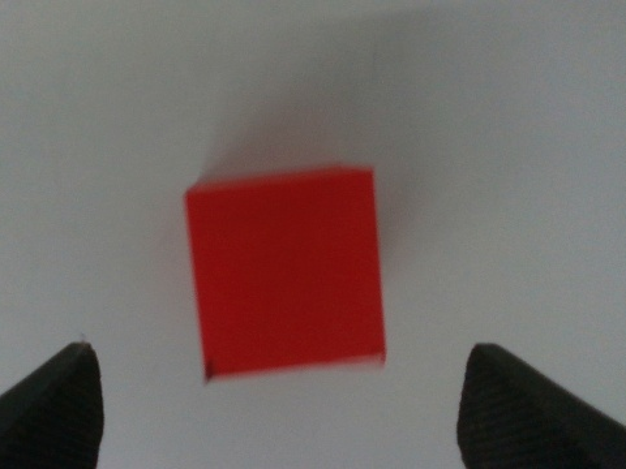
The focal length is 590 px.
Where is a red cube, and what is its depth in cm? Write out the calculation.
Location: (284, 271)
Endpoints: (193, 281), (380, 262)
Span in the image = sqrt((380 - 193)^2 + (281 - 262)^2) = 188 px
Real span: about 5.0 cm
Depth = focal length * real span / span in the image = 590 * 5.0 / 188 = 15.7 cm
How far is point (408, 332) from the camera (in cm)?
21.4
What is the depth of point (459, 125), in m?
0.203
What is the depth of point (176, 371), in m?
0.213
